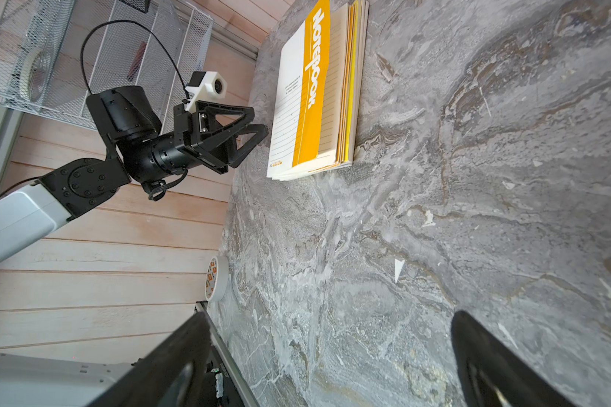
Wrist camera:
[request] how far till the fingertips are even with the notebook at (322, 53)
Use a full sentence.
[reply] Looking down the gripper's axis, the fingertips are behind the notebook at (322, 53) by 30.3cm.
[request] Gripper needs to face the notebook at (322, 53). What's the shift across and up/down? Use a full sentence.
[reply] For a straight-on approach to the notebook at (322, 53), shift the end effector 1.6cm left and 8.7cm up.
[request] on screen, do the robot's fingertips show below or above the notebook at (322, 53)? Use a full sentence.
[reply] The robot's fingertips appear below the notebook at (322, 53) in the photo.
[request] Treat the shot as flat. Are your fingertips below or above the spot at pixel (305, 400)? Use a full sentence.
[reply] The fingertips appear above the spot at pixel (305, 400) in the shot.
